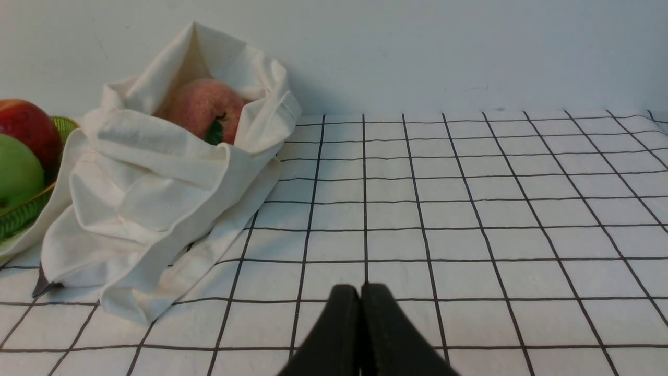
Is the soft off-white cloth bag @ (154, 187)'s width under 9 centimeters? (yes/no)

No

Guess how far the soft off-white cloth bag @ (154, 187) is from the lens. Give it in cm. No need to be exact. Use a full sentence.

The distance between the lens and the soft off-white cloth bag @ (154, 187) is 37 centimeters.

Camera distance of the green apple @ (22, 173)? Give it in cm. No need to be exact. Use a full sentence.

From the lens, the green apple @ (22, 173) is about 43 centimeters away.

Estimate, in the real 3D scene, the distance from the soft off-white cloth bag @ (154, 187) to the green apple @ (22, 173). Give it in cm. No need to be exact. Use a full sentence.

The distance separating the soft off-white cloth bag @ (154, 187) and the green apple @ (22, 173) is roughly 15 centimeters.

